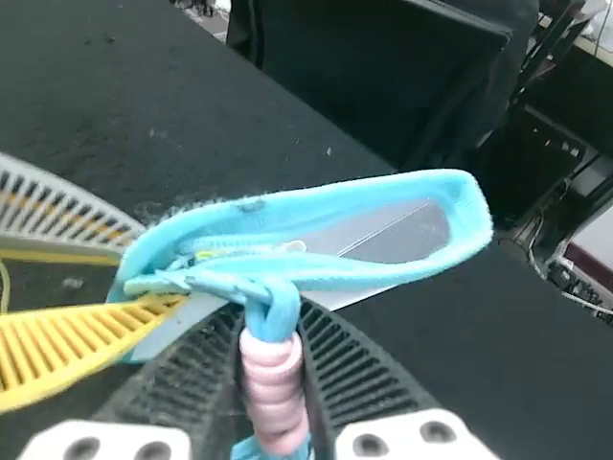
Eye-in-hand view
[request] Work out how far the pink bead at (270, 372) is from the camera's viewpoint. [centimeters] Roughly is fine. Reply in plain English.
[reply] It's 11 centimeters away.
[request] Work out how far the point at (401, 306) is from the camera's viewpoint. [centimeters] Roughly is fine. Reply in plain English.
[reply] It's 37 centimeters away.
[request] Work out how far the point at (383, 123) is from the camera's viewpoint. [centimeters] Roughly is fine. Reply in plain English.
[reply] It's 72 centimeters away.
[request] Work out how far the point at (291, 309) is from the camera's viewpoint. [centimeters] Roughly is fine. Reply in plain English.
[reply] It's 11 centimeters away.
